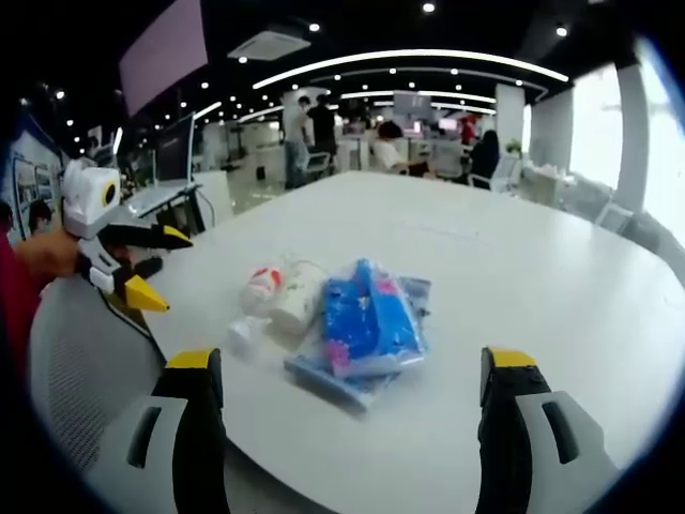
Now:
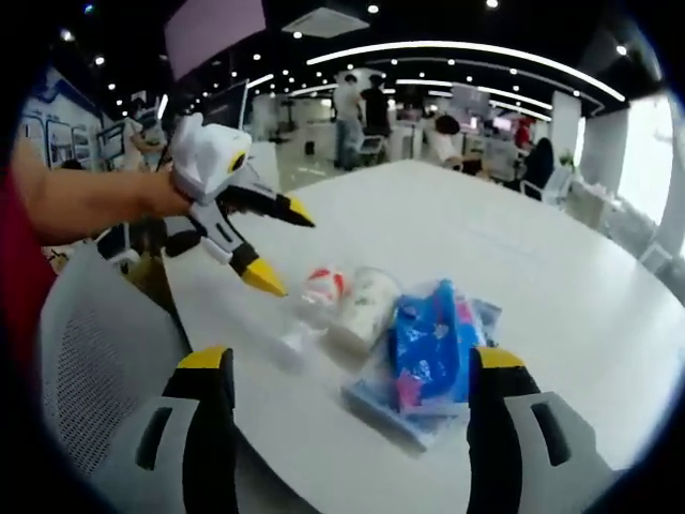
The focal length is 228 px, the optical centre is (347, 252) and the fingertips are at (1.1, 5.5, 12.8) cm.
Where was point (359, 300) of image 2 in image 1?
[290, 286]
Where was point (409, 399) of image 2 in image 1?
[339, 361]
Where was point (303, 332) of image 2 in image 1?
[251, 324]
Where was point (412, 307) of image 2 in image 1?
[338, 287]
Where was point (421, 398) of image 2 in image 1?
[350, 359]
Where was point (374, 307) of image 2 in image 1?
[303, 290]
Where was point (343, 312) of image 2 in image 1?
[277, 297]
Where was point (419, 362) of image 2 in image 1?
[346, 331]
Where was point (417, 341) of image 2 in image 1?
[344, 313]
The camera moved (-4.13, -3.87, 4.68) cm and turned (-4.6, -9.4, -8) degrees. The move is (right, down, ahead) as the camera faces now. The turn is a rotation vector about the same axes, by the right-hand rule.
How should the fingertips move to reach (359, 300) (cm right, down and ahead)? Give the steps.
Same point in image 1: (290, 286)
Lens distortion: small
With the camera's turn undone = (290, 286) rotated by (4.6, 9.4, 8) degrees = (326, 261)
Disparity in y = 261 - 300 = -39 px
Pixels from centre = 261 - 252 = 9 px
Depth = (focal length * move down - pixels from centre * move ahead) / disparity = (228 * (-3.87) - 9 * 4.68) / (-39) = (-882.36 - 42.12) / (-39) = -924.48 / (-39) = 23.7 cm
Right of the camera = (x - centre x) * depth / focal length = (359 - 347) * 23.7 / 228 = 1.2 cm
Down from the camera = (y - centre y) * depth / focal length = (300 - 252) * 23.7 / 228 = 5.0 cm
Offset = (right, down, depth) - fingertips = (1.2, 5.0, 23.7) - (1.1, 5.5, 12.8) = (0.1, -0.5, 10.9) cm
Between the fingers? no
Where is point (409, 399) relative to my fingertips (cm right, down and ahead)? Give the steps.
Same point in image 1: (339, 361)
Lens distortion: too large to triangulate
Depth ≈ 15.9 cm
Right of the camera ≈ 5.3 cm
Down from the camera ≈ 12.6 cm
Offset = (right, down, depth) - fingertips = (5.3, 12.6, 15.9) - (1.1, 5.5, 12.8) = (4.2, 7.1, 3.1) cm
Between the fingers? no
